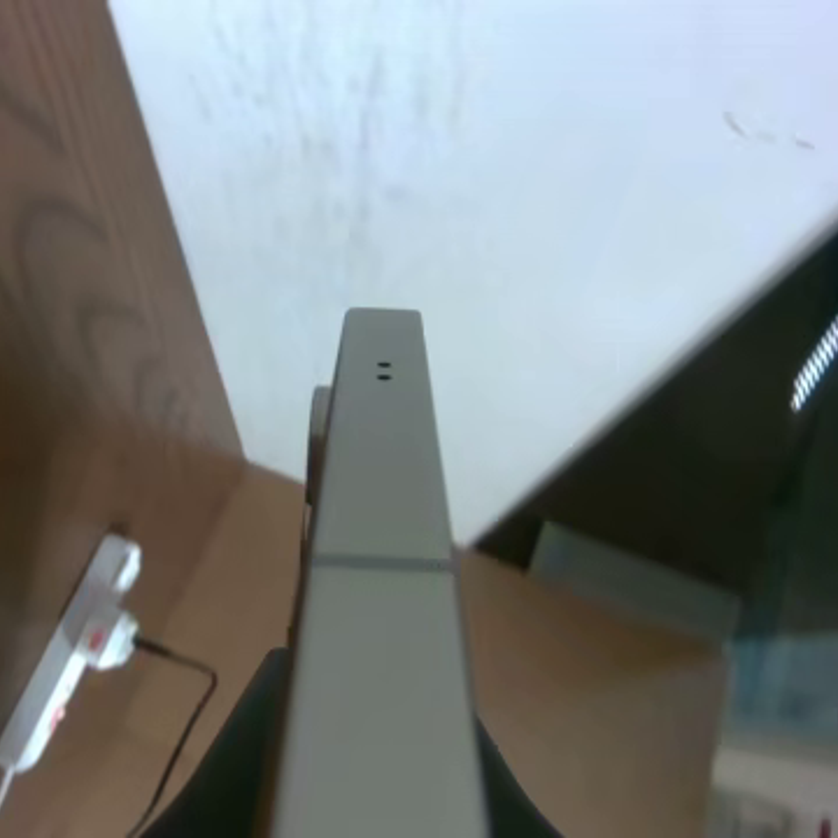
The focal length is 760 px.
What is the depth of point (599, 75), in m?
0.306
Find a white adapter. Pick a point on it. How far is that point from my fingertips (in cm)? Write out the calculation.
Where the fingertips would meet: pixel (346, 687), depth ≈ 9.5 cm
White adapter: pixel (98, 627), depth ≈ 63.9 cm
Forward = object depth - fingertip depth = 63.9 - 9.5 = 54.4 cm
Right of the fingertips ≈ -21.5 cm
Down from the fingertips ≈ 14.2 cm
Straight-line distance = sqrt(forward^2 + right^2 + down^2) = sqrt(54.4^2 + (-21.5)^2 + 14.2^2) = 60.2 cm
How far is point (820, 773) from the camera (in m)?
2.139
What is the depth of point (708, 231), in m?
0.360
